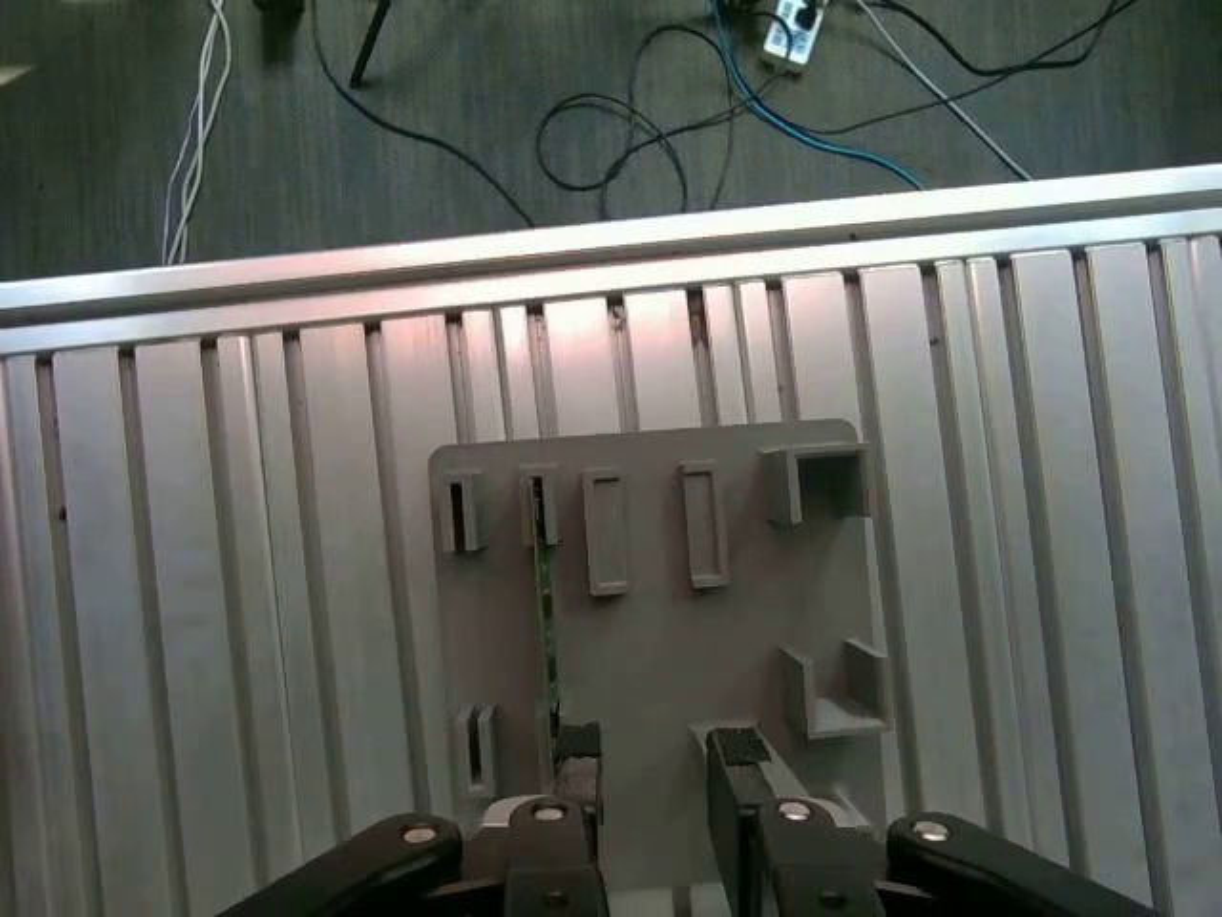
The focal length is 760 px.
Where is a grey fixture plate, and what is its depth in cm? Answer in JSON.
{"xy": [711, 587], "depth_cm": 36.2}
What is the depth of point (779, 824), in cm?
10.7
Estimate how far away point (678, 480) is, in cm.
36.1
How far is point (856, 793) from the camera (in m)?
0.36
